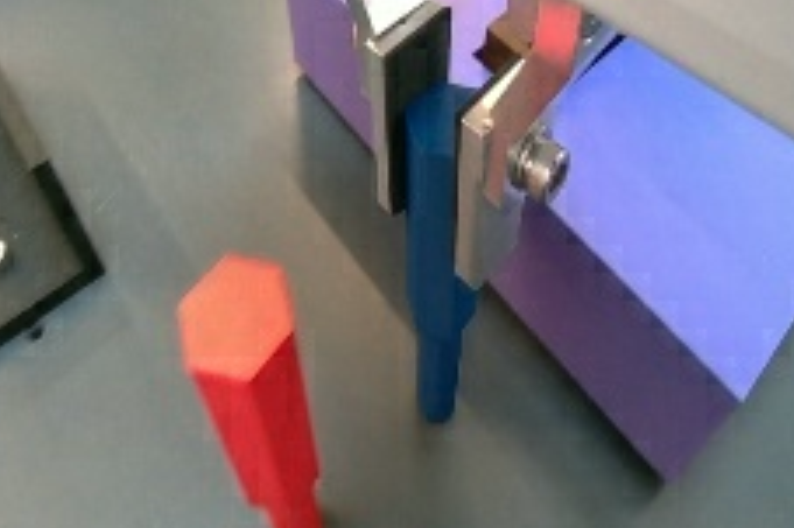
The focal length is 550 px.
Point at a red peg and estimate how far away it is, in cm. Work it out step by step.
Location: (253, 403)
Opposite edges: (210, 418), (306, 402)
Size in the image = sqrt((306 - 210)^2 + (418 - 402)^2) = 97 px
Actual size: about 2.0 cm
Distance from the camera = focal length * actual size / size in the image = 550 * 2.0 / 97 = 11.3 cm
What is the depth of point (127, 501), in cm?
18.8
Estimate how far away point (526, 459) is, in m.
0.20
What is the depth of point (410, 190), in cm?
15.1
